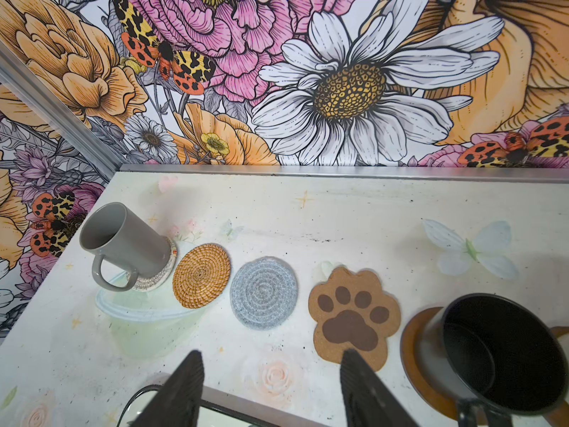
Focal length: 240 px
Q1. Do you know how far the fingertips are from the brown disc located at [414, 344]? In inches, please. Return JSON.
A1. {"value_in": 10.5}

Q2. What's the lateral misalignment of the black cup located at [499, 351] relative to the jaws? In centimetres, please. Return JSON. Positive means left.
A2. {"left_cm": -24.0}

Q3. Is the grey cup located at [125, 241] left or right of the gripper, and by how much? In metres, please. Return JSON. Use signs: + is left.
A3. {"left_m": 0.215}

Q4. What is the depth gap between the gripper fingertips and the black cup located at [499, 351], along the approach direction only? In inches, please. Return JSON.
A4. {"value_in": 4.1}

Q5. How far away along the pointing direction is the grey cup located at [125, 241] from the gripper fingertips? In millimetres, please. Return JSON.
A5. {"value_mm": 251}

